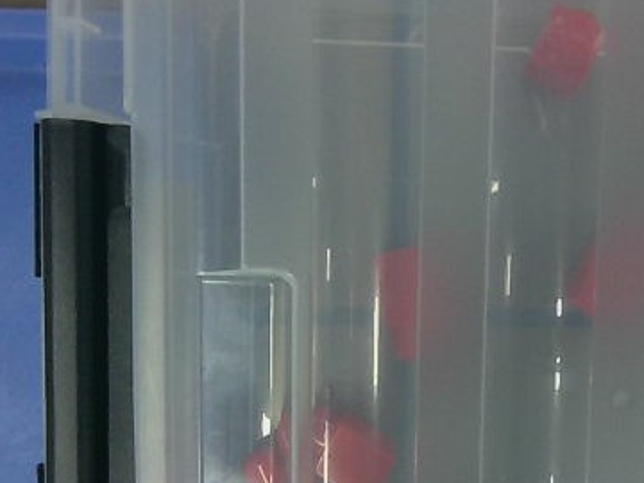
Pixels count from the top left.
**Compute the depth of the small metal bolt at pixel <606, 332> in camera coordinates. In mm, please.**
This photo doesn't show any small metal bolt.

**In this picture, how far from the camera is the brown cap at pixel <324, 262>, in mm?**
This photo doesn't show any brown cap.

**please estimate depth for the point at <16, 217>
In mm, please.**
Approximately 464 mm.

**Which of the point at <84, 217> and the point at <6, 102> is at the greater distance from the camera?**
I'd go with the point at <6, 102>.

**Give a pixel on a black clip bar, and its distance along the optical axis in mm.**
<83, 372>, 286 mm

